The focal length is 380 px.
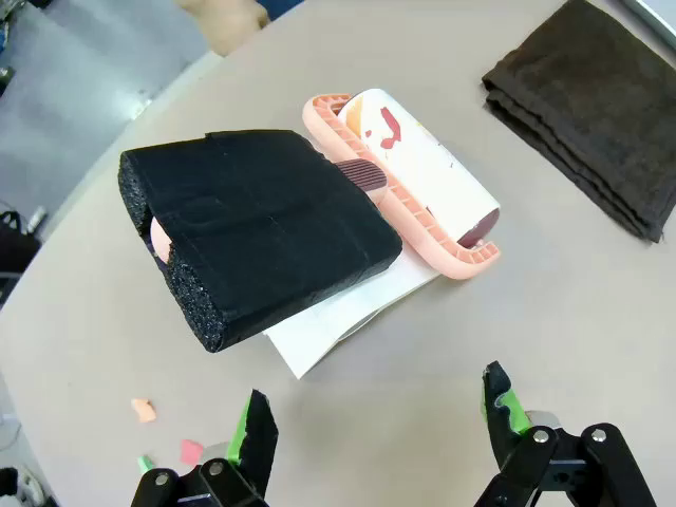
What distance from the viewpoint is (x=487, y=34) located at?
0.868 ft

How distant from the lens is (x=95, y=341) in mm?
279

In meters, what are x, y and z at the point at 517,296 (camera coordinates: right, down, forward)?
(0.114, 0.024, 0.227)

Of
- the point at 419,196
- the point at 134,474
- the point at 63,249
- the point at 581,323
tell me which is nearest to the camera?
the point at 419,196

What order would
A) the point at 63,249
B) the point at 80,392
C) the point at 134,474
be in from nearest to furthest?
the point at 134,474 < the point at 80,392 < the point at 63,249

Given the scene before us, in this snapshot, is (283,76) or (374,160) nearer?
(374,160)

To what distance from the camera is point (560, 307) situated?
220 mm

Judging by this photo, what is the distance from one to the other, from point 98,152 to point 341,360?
1.624 meters

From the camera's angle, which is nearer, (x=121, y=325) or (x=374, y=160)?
(x=374, y=160)

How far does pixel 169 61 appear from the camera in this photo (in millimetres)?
1248

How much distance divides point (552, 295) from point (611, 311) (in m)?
0.047

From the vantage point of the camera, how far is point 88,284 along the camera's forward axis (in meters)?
0.290

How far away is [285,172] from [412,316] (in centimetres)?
13.2

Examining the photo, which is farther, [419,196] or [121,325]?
[121,325]

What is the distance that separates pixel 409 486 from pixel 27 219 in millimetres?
1921

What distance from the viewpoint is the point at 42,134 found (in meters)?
1.122

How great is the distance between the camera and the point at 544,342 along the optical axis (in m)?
0.218

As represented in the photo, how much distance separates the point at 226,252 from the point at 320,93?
0.212m

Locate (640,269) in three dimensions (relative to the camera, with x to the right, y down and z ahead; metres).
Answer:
(0.214, 0.007, 0.211)

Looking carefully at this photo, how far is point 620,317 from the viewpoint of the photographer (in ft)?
0.686

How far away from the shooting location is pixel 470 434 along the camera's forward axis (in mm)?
216

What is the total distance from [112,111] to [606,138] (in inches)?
62.76

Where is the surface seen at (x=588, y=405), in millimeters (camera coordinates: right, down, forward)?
(166, 97, 203)
